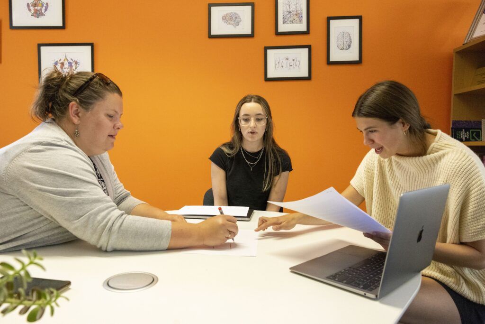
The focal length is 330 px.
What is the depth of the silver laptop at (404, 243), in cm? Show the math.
Edges: (307, 277), (448, 185)
True size: about 40.7 cm
Apparent size = sqrt((448 - 307)^2 + (277 - 185)^2) = 168 px
Depth = focal length * true size / apparent size = 330 * 40.7 / 168 = 79.9 cm
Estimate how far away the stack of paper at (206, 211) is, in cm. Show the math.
Edges: (173, 211), (247, 212)
True size: about 35.8 cm
Apparent size = sqrt((247 - 173)^2 + (212 - 211)^2) = 74 px
Depth = focal length * true size / apparent size = 330 * 35.8 / 74 = 159.6 cm
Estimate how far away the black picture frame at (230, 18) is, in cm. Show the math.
Edges: (208, 20), (254, 20)
True size: about 37.2 cm
Apparent size = 254 - 208 = 46 px
Depth = focal length * true size / apparent size = 330 * 37.2 / 46 = 266.9 cm
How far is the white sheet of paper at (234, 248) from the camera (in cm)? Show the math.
Edges: (183, 250), (256, 250)
True size: about 23.6 cm
Apparent size = 256 - 183 = 73 px
Depth = focal length * true size / apparent size = 330 * 23.6 / 73 = 106.7 cm
